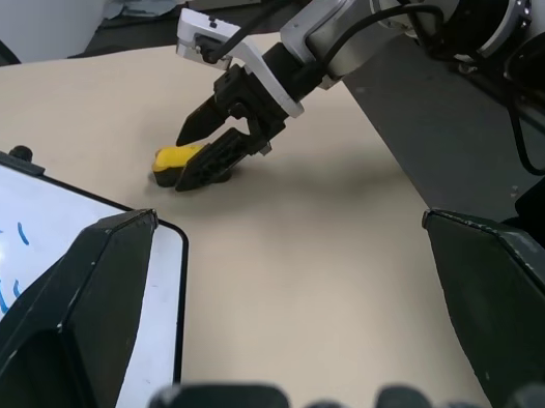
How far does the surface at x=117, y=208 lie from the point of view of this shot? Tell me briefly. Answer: It's 27.6 cm away.
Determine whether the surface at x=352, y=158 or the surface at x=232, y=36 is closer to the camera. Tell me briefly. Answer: The surface at x=232, y=36 is closer to the camera.
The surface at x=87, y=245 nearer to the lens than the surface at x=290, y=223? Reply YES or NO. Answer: YES.
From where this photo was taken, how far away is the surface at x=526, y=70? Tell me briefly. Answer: Somewhere near 30.2 cm.
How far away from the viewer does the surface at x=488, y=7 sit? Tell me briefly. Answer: Around 28.4 cm.
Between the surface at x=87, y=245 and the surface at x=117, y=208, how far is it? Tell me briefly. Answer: ~21.7 cm
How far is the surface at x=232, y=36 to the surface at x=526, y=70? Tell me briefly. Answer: I get 21.8 cm.
